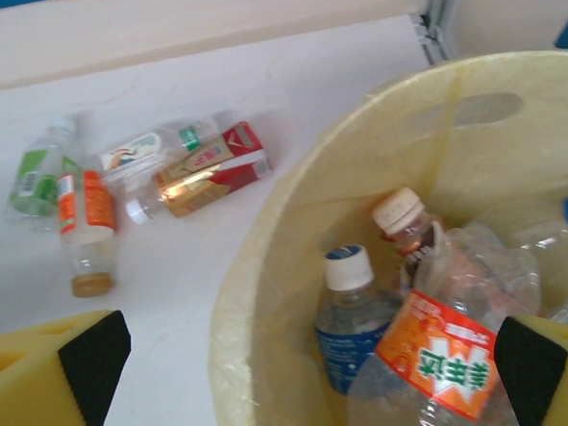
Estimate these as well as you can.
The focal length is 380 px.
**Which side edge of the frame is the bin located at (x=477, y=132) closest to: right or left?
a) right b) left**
a)

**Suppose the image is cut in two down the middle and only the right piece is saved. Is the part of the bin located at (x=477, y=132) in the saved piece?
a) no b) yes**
b)

